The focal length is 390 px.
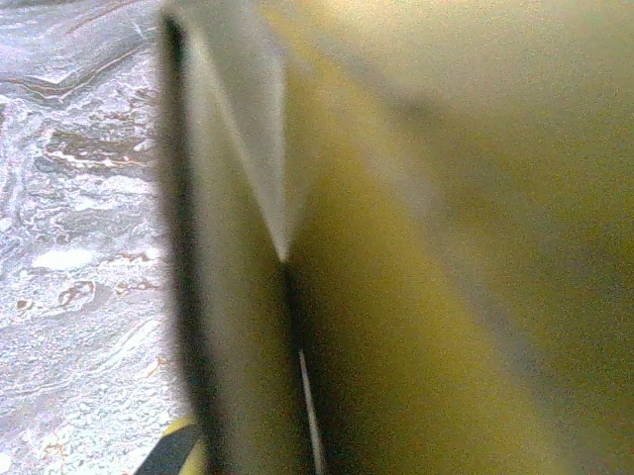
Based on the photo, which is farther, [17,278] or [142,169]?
[142,169]

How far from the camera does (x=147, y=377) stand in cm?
23.2

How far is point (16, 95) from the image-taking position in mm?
279

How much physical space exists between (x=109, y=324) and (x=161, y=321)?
0.101ft

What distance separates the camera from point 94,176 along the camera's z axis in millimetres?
269

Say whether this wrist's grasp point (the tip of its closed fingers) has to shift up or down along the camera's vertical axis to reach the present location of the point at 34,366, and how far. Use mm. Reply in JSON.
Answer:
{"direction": "down", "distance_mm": 40}

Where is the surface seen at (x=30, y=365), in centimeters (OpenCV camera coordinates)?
(-16.9, 7.4, 22.3)

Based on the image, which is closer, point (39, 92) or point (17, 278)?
point (17, 278)

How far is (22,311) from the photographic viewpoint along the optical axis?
232mm

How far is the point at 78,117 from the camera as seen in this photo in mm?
282

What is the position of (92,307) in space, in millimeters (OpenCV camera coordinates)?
(-143, 43, 240)

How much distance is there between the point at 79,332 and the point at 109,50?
0.725ft

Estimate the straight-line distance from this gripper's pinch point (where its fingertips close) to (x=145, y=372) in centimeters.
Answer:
18.3

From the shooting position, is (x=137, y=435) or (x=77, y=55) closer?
(x=137, y=435)

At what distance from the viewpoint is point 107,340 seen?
235mm

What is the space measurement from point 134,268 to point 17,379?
86 millimetres

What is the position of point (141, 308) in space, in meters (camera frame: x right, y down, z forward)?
(-0.115, 0.045, 0.245)

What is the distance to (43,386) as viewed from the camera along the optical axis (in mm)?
220

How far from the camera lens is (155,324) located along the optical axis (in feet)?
0.80

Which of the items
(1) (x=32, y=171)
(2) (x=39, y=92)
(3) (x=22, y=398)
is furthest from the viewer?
(2) (x=39, y=92)

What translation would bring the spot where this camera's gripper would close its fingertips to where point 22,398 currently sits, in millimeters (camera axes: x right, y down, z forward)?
(-170, 55, 124)

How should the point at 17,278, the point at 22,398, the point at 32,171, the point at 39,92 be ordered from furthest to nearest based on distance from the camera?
1. the point at 39,92
2. the point at 32,171
3. the point at 17,278
4. the point at 22,398

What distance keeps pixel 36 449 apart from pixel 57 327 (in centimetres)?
6.6

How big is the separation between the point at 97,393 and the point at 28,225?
118mm

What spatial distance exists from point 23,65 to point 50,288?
0.18 m

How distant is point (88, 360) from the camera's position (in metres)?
0.23
